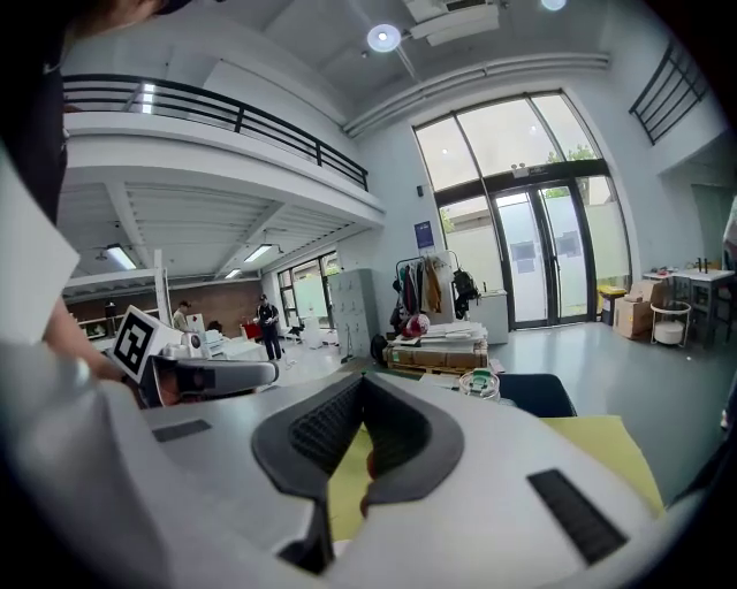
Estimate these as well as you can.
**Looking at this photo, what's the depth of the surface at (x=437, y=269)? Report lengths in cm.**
Around 254.0 centimeters

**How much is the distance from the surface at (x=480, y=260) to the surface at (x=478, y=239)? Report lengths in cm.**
Around 37.0 centimeters

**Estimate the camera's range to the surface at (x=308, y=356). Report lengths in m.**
Around 4.000 meters

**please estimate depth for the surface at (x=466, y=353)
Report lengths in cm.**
Around 166.4 centimeters

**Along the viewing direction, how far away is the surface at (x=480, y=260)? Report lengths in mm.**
Around 2699 millimeters

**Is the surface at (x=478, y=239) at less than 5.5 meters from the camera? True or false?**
True

